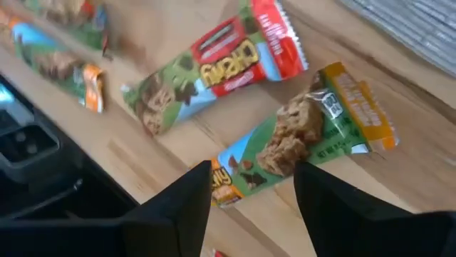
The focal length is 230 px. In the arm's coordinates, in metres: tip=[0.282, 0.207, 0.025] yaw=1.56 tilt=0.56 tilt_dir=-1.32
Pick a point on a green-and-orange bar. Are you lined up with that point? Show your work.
Green-and-orange bar: at (306, 135)
Going straight down, the gripper lands at: (267, 153)
Offset right in the image ≈ 0.017 m
Offset up in the image ≈ 0.014 m
Image right, in the arm's axes = (cos(yaw), sin(yaw)) = (cos(1.56), sin(1.56)) = (0.011, 1.000)
Image up, in the arm's axes = (-sin(yaw), cos(yaw)) = (-1.000, 0.011)
Move = offset right × image right + offset up × image up = 0.017 × (0.011, 1.000) + 0.014 × (-1.000, 0.011) = (-0.014, 0.017) m
New position = tip + move = (0.282, 0.207) + (-0.014, 0.017) = (0.268, 0.224) m
Length of the move = √((-0.014)² + 0.017²) = 0.022 m
Lined up (within 0.02 m)? 0.022 ≥ 0.02, so no
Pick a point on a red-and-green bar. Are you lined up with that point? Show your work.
Red-and-green bar: at (214, 68)
Going straight down, the gripper lands at: (267, 153)
Offset right in the image ≈ -0.031 m
Offset up in the image ≈ 0.040 m
Image right, in the arm's axes = (cos(yaw), sin(yaw)) = (cos(1.56), sin(1.56)) = (0.011, 1.000)
Image up, in the arm's axes = (-sin(yaw), cos(yaw)) = (-1.000, 0.011)
Move = offset right × image right + offset up × image up = -0.031 × (0.011, 1.000) + 0.040 × (-1.000, 0.011) = (-0.040, -0.031) m
New position = tip + move = (0.282, 0.207) + (-0.040, -0.031) = (0.242, 0.176) m
Length of the move = √((-0.040)² + (-0.031)²) = 0.051 m
Lined up (within 0.02 m)? 0.051 ≥ 0.02, so no
